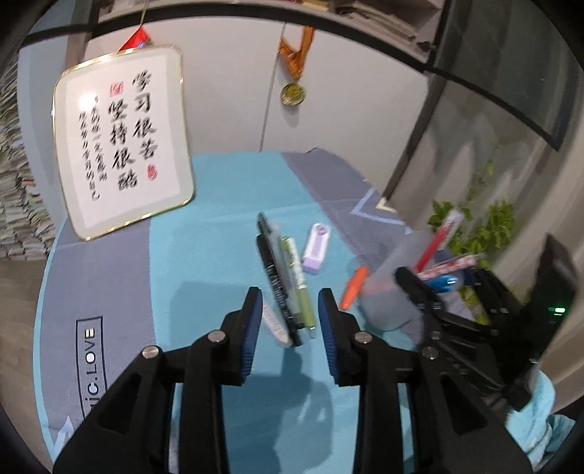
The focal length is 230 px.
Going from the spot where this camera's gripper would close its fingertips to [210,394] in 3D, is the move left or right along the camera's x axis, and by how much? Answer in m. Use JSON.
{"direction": "left", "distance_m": 0.023}

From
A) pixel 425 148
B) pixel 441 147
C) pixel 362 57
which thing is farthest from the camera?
pixel 425 148

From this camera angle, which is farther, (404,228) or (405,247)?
(404,228)

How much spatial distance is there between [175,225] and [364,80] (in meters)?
0.622

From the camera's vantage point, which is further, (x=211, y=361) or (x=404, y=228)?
(x=404, y=228)

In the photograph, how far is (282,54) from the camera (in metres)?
0.414

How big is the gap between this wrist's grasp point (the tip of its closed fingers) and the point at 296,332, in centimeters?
8.8

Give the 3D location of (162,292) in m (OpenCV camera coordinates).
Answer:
(-0.135, 0.057, 0.198)

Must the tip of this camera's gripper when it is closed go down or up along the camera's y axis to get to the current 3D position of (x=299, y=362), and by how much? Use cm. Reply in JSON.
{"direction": "down", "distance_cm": 7.9}

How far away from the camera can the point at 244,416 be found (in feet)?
0.451

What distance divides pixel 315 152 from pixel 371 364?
0.522 metres

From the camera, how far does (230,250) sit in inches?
10.06

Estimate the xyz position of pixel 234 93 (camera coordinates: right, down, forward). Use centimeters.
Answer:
(-14.6, -36.3, 46.4)

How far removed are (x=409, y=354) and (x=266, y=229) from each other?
0.765 feet

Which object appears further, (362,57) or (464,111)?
(464,111)

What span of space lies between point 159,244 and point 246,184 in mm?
173

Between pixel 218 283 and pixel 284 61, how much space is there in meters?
0.533

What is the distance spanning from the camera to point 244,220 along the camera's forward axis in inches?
11.54

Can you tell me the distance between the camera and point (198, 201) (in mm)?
301

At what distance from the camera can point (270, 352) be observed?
18.5cm

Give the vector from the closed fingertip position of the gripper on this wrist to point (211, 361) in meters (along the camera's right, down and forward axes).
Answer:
(-0.027, 0.006, -0.068)

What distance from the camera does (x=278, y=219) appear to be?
30.8cm

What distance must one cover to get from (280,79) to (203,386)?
2.009 ft

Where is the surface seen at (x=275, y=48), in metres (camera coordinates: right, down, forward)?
(-0.042, -0.462, 0.397)

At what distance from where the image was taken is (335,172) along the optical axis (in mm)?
446

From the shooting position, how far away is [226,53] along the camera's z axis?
376 mm

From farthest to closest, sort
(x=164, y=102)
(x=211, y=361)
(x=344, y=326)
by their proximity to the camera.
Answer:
(x=164, y=102)
(x=344, y=326)
(x=211, y=361)
